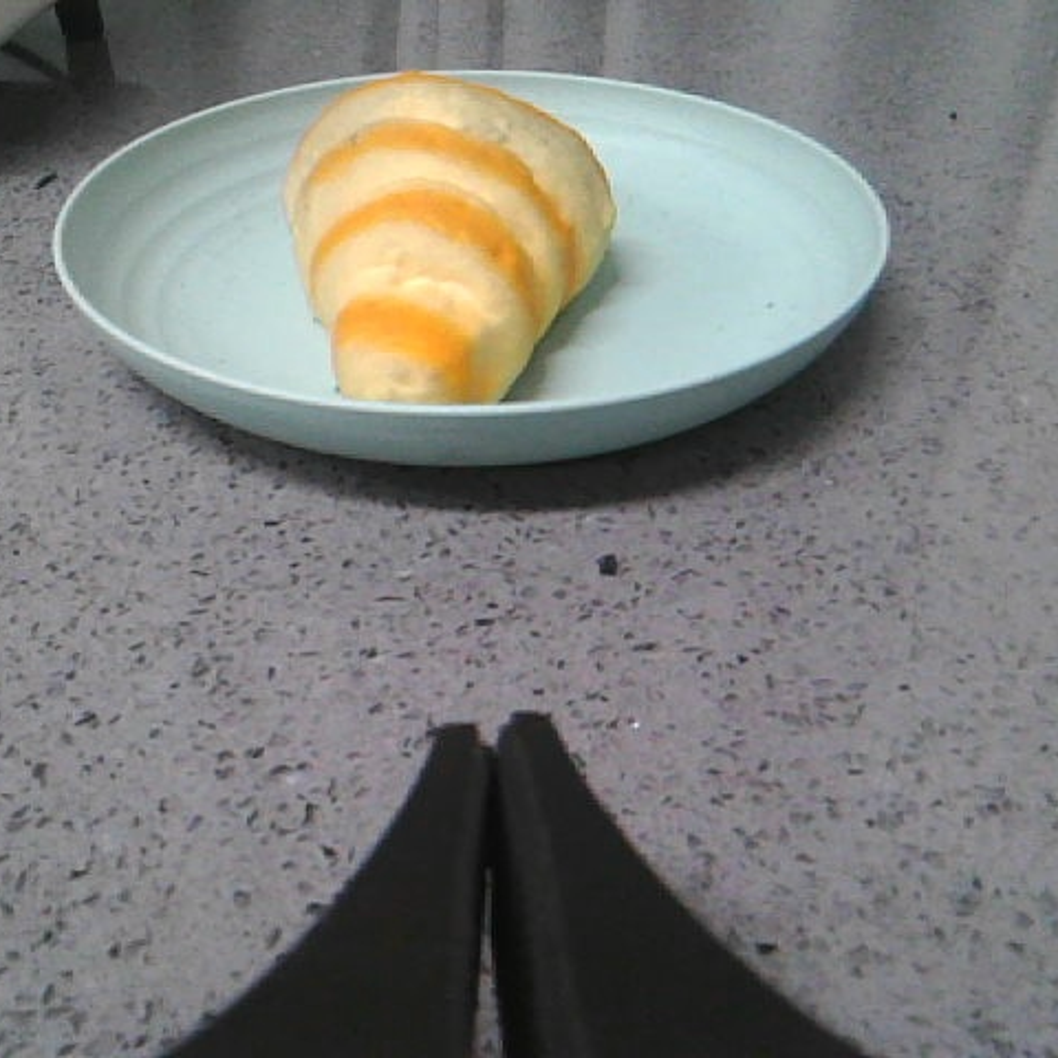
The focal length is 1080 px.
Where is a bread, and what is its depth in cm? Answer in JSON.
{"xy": [450, 214], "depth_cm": 23.3}
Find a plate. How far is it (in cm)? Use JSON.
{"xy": [750, 243], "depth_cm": 29.8}
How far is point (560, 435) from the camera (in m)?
0.198
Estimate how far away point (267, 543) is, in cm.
20.6
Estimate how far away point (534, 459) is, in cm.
20.5
